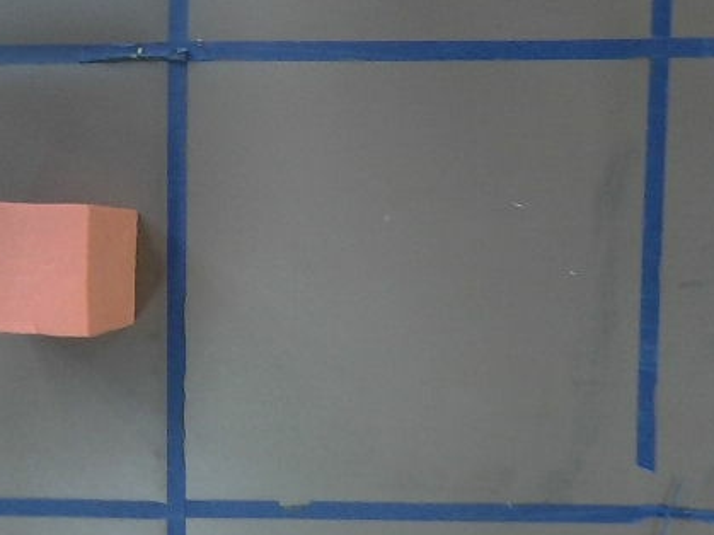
**Question:** How far does the point at x=41, y=418 sit from the point at x=525, y=101? Give it in cm. Number only.
**Answer:** 30.0

**Question:** how far between the point at x=501, y=440 and the point at x=230, y=355
Give it in cm. Number only.
**Answer:** 14.7

**Question:** For this image, determine the depth of the point at x=404, y=150. Give it in cm. Number only.
**Answer:** 40.3

**Question:** Distance between the point at x=404, y=270 and the point at x=447, y=201 please
Give it in cm. Number only.
**Answer:** 4.1

